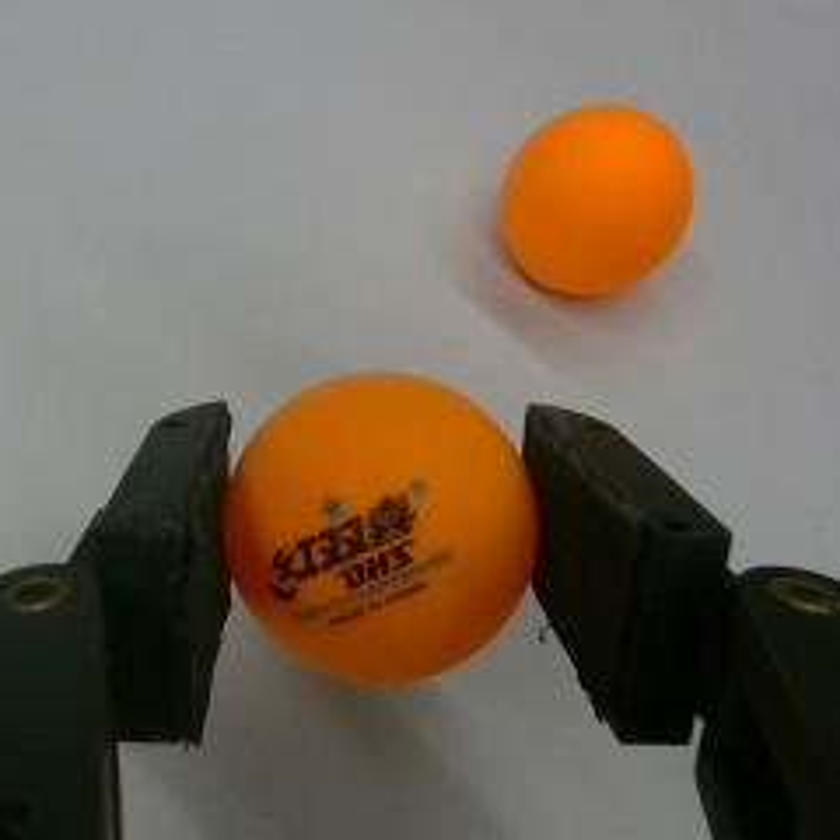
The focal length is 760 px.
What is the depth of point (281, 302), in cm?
16.8
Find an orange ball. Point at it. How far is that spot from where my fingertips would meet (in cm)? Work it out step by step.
Where the fingertips would meet: at (373, 463), depth ~ 11.2 cm
Orange ball: at (596, 190), depth ~ 15.0 cm
Forward = object depth - fingertip depth = 15.0 - 11.2 = 3.8 cm
Right of the fingertips ~ 4.7 cm
Down from the fingertips ~ -5.2 cm
Straight-line distance = sqrt(forward**2 + right**2 + down**2) = sqrt(3.8**2 + 4.7**2 + (-5.2)**2) = 8.0 cm
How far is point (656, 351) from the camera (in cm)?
17.5
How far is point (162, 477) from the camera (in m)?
0.076
